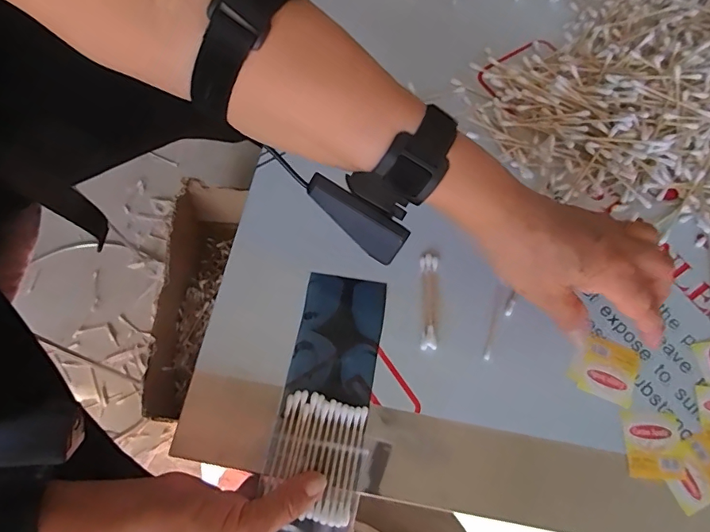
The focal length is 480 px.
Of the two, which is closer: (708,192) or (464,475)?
(464,475)

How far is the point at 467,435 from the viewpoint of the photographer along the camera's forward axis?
32.7 centimetres

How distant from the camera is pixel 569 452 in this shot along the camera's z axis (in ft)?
1.07

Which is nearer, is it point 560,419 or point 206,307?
point 560,419

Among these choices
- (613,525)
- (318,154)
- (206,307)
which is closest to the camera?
(318,154)

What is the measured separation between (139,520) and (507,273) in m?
0.25

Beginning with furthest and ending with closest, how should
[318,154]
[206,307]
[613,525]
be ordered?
[206,307] → [613,525] → [318,154]

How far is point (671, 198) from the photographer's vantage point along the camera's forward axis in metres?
0.40

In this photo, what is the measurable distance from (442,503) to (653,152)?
316 millimetres

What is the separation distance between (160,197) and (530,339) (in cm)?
74.5

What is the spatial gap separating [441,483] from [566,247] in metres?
0.17

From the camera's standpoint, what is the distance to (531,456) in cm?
32.3

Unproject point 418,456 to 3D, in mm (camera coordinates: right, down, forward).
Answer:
(43, 129, 321)

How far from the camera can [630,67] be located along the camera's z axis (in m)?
0.43

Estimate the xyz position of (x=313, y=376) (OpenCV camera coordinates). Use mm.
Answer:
(-29, 78, 336)

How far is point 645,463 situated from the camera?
32.6cm

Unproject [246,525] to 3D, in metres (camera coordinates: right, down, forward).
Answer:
(-0.061, 0.145, 0.267)

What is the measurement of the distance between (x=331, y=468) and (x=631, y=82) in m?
0.40

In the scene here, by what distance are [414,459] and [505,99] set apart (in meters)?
0.32

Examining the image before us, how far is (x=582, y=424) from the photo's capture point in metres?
0.33

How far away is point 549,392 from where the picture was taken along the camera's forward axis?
342 mm

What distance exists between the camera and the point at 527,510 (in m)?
0.31

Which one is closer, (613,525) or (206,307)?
(613,525)
